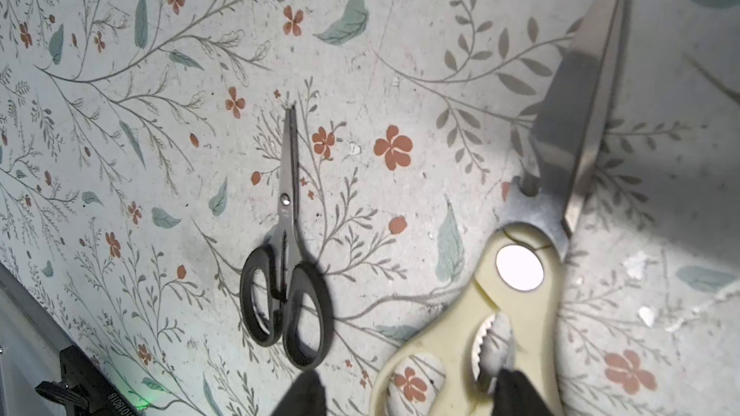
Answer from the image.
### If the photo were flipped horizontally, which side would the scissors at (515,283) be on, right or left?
Left.

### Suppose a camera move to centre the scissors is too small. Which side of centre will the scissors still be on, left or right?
Right.

